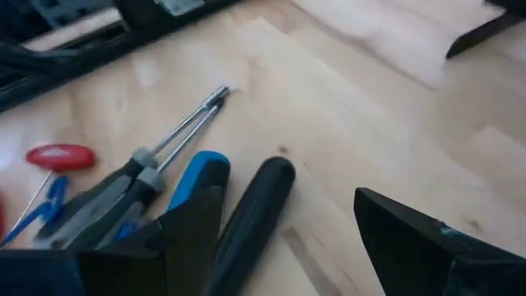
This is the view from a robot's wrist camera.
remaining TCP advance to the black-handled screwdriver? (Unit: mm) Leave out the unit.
44

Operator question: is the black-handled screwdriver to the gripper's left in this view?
Yep

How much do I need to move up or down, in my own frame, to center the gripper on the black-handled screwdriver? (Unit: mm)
down: 42

